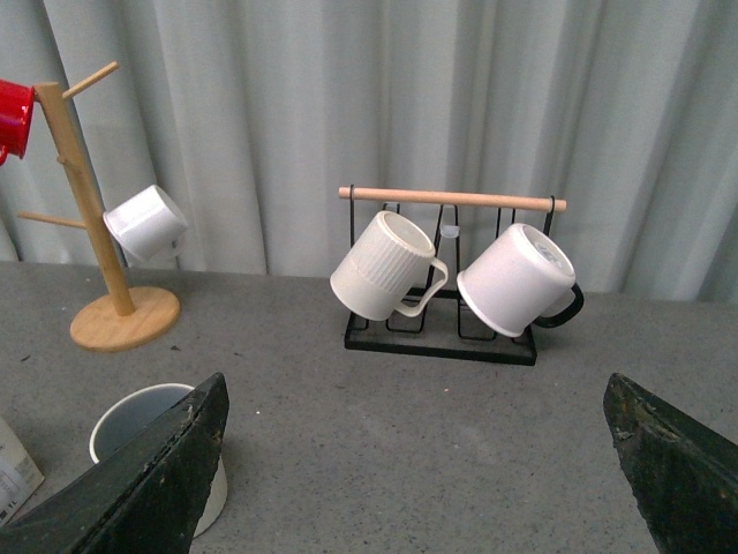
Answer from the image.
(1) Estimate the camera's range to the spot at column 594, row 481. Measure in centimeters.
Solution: 39.6 cm
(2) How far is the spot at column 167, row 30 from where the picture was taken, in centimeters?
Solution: 51.0 cm
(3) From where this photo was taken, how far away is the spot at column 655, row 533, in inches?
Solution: 3.3 in
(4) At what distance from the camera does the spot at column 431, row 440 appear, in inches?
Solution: 17.1 in
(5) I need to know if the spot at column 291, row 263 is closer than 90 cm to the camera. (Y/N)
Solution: Y
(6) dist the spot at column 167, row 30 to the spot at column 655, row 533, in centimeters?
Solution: 60.7 cm
